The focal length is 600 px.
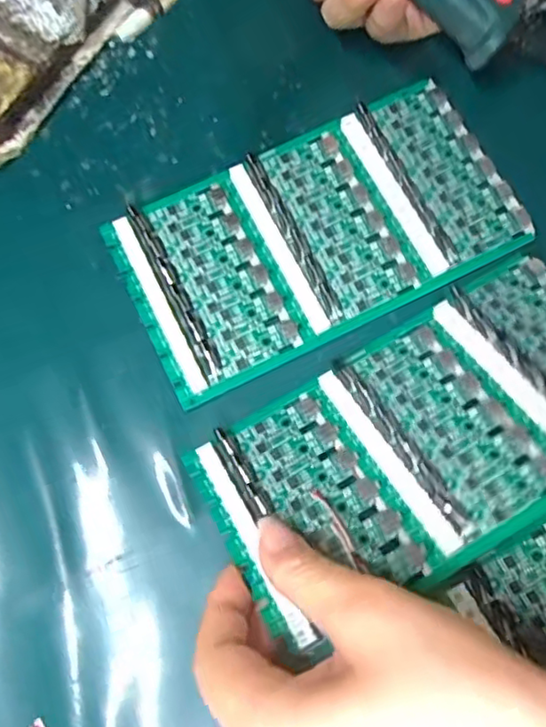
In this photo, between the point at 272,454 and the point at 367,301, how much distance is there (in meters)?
0.086

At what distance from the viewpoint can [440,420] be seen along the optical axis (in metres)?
0.248

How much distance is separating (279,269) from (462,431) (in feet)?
0.384

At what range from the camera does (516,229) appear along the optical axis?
0.287m

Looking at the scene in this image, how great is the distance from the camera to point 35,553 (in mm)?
262

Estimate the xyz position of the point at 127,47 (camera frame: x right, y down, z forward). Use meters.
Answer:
(-0.078, -0.172, 0.340)

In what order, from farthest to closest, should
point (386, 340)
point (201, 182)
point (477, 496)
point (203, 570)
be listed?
1. point (201, 182)
2. point (386, 340)
3. point (203, 570)
4. point (477, 496)

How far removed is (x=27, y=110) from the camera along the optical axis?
0.329 meters

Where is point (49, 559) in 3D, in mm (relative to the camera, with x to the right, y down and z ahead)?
(-97, 86, 261)

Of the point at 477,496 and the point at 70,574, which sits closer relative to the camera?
the point at 477,496

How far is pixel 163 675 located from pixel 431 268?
21.6cm

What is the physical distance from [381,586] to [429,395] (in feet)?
0.328

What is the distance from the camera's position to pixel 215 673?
0.183 meters

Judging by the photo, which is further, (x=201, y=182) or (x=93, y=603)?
(x=201, y=182)

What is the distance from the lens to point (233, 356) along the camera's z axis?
0.281 m

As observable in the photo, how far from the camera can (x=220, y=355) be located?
0.283 m

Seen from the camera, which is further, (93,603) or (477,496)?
(93,603)

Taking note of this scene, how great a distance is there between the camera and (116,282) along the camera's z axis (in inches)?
11.87

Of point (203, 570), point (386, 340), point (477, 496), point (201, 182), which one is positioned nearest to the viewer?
point (477, 496)

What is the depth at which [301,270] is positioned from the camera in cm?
28.9

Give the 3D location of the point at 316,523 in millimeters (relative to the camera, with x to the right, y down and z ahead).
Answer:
(18, 65, 236)

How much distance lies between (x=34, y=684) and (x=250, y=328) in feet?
0.582

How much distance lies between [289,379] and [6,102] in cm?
20.9
